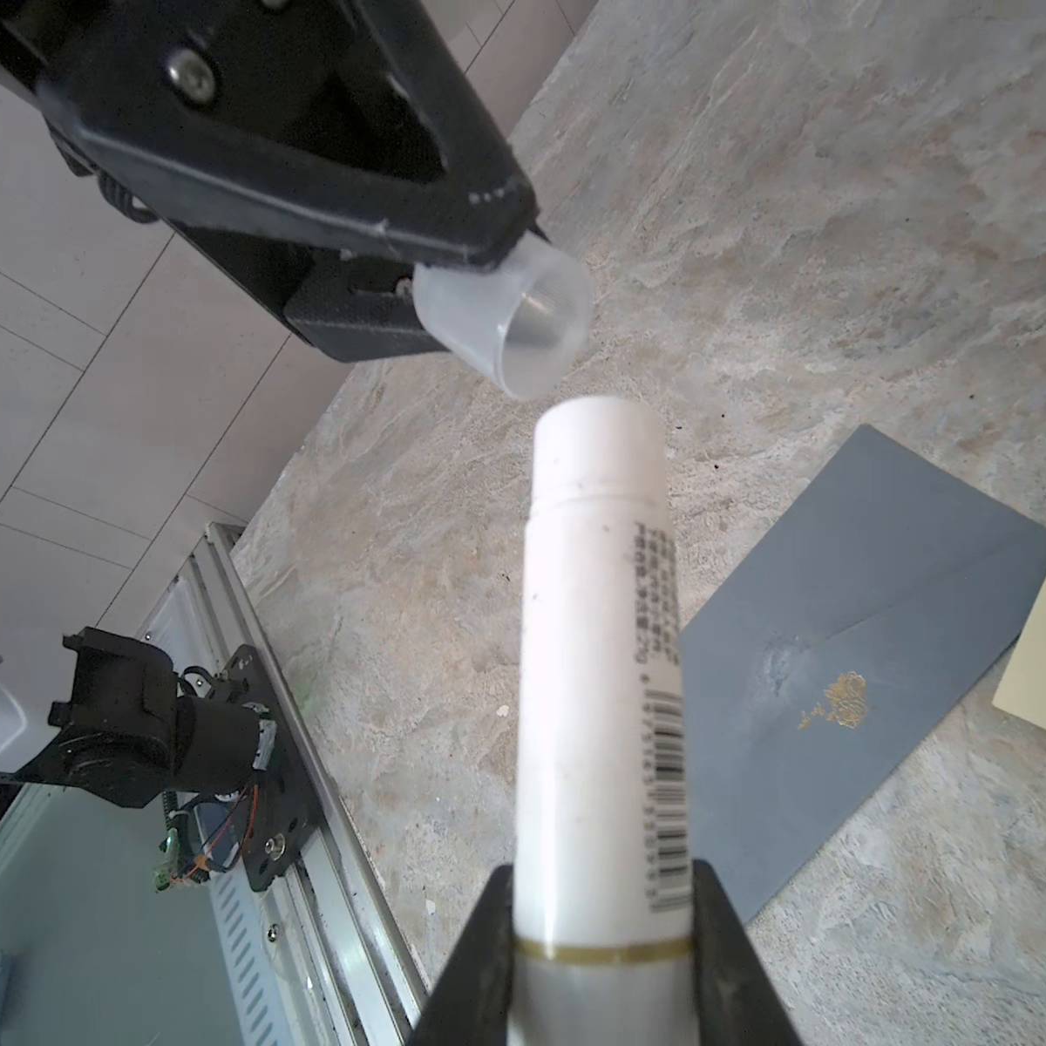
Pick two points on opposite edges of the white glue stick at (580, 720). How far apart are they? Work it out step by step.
Actual size ≈ 2.3 cm
Edge pixels: (519, 720), (682, 720)
Size in pixels = 682 - 519 = 163 px
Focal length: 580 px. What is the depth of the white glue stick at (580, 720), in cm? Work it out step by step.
Distance = focal length · actual size / size in pixels = 580 · 2.3 / 163 = 8.2 cm
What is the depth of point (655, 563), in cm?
8.8
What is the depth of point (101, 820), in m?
0.575
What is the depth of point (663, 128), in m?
0.473
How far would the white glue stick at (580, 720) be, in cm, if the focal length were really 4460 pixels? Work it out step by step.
Distance = focal length · actual size / size in pixels = 4460 · 2.3 / 163 = 62.9 cm
